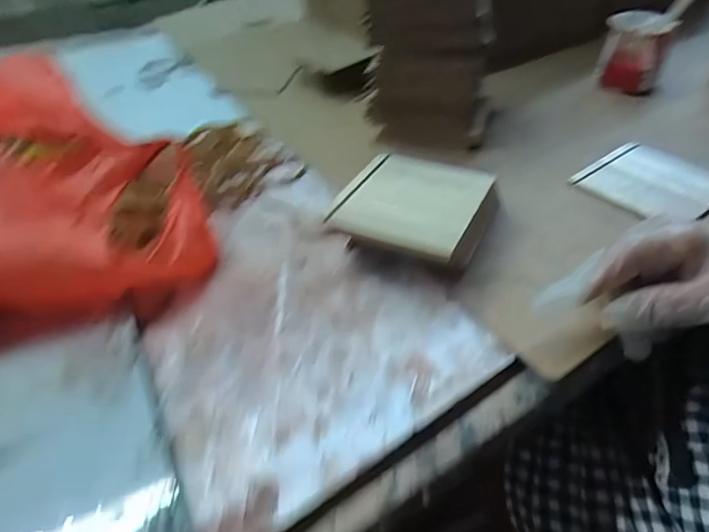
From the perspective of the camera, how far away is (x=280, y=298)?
33.5 centimetres

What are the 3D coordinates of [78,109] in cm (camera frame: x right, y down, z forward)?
(-28.2, -16.1, 47.4)

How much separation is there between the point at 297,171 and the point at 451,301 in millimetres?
234

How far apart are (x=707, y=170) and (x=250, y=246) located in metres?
0.437

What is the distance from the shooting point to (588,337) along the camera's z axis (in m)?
0.276

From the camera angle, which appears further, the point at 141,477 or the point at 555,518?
the point at 555,518

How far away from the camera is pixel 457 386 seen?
10.58 inches

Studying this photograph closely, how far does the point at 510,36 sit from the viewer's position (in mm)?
600

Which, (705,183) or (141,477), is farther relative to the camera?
(705,183)

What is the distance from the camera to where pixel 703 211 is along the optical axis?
13.85 inches

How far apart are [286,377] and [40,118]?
14.74 inches

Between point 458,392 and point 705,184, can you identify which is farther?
point 705,184

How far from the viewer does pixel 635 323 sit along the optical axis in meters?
0.251

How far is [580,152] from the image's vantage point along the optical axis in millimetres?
464

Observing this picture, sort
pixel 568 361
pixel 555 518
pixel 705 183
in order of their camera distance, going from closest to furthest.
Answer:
1. pixel 568 361
2. pixel 555 518
3. pixel 705 183

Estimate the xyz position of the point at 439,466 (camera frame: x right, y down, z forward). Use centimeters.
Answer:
(4.9, 11.6, 25.0)

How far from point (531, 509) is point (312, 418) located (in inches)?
8.85

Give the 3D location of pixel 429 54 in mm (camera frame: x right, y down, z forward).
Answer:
(74, -205, 419)

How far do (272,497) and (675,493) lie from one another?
0.281 meters

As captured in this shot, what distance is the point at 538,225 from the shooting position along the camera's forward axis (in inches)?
14.61

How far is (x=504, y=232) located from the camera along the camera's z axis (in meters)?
0.365

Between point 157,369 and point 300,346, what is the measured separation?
9.4 cm

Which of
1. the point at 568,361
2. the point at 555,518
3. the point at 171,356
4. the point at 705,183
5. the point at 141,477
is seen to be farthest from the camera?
the point at 705,183
